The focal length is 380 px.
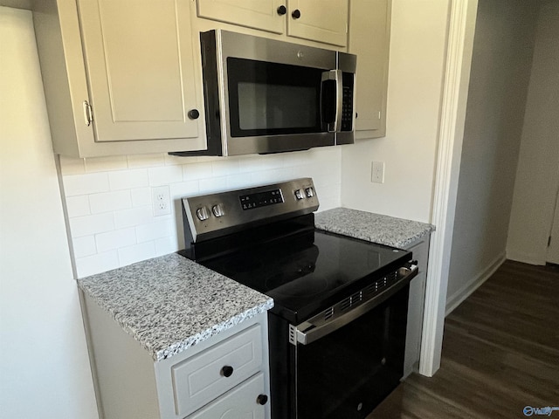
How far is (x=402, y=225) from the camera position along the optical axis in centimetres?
196

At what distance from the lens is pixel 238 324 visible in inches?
44.9

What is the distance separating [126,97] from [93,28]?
0.61ft

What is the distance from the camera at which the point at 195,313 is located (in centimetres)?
112

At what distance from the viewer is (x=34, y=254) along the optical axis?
4.15 ft

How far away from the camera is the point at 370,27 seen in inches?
70.1

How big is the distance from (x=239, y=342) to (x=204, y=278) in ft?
0.97

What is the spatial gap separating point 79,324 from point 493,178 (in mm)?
3142

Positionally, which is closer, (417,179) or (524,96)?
(417,179)

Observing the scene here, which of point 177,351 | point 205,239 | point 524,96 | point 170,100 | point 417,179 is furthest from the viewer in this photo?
point 524,96

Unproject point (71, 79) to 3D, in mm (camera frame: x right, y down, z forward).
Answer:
(-545, -339, 999)

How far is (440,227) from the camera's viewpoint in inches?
75.6

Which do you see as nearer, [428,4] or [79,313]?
[79,313]

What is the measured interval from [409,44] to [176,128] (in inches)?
50.1

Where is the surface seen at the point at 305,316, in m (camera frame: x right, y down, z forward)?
(0.08, 0.34, 1.21)

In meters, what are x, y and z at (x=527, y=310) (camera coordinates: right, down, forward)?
(1.86, 0.76, 2.86)

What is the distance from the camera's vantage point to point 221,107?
125 centimetres

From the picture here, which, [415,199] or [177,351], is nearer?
[177,351]

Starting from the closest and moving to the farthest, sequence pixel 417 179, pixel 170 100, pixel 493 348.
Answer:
pixel 170 100, pixel 417 179, pixel 493 348

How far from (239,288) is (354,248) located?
0.66 m

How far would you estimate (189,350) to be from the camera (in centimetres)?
104

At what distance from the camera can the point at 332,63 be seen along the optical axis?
153cm

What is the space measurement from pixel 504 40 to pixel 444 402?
2502 mm
